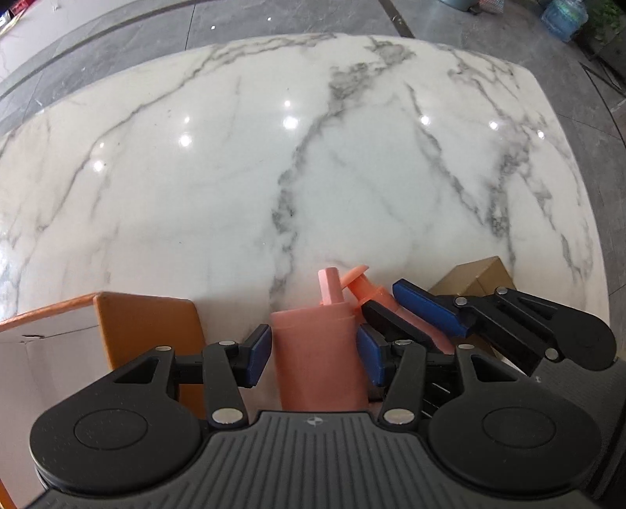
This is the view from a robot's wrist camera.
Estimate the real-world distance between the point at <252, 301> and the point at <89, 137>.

243 mm

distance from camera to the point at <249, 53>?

240 mm

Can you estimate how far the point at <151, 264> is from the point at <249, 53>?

228 mm

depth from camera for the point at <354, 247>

217 mm

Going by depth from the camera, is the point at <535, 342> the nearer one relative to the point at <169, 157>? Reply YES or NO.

YES

